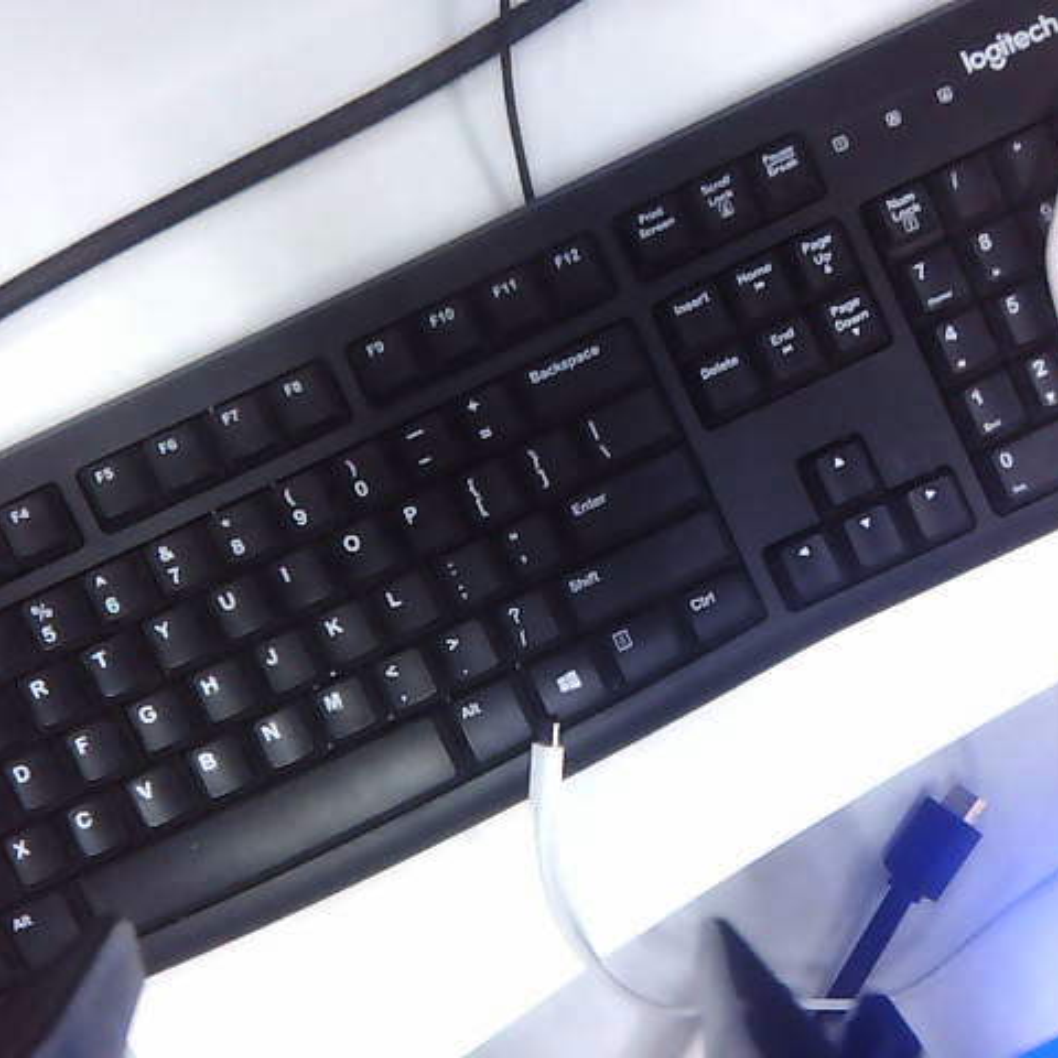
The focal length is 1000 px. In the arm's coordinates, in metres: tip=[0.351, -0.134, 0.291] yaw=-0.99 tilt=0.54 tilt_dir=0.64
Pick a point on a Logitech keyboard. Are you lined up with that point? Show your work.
Logitech keyboard: pixel (338, 618)
Spot straight below the gripper: (498, 689)
Offset right in the image ≈ -0.045 m
Offset up in the image ≈ 0.019 m
Image right, in the arm's axes = (cos(yaw), sin(yaw)) = (cos(-0.99), sin(-0.99)) = (0.549, -0.836)
Image up, in the arm's axes = (-sin(yaw), cos(yaw)) = (0.836, 0.549)
Move = offset right * image right + offset up * image up = -0.045 * (0.549, -0.836) + 0.019 * (0.836, 0.549) = (-0.009, 0.048) m
Goal = tip + move = (0.351, -0.134) + (-0.009, 0.048) = (0.342, -0.086) m
Length of the move = sqrt((-0.009)^2 + 0.048^2) = 0.049 m
Lined up (within 0.02 m)? 0.049 >= 0.02, so no
